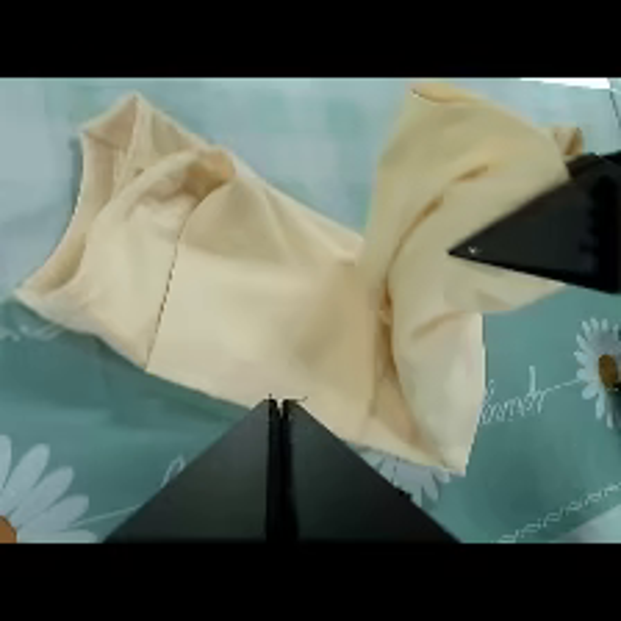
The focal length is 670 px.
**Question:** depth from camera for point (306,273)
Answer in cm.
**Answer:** 48.1 centimetres.

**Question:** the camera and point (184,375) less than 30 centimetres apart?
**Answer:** No.

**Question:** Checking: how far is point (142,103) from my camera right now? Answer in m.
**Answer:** 0.455 metres.

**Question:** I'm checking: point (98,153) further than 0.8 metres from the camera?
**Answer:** No.

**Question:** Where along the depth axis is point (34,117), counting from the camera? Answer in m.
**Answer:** 0.411 metres.

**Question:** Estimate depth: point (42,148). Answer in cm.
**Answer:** 41.2 centimetres.

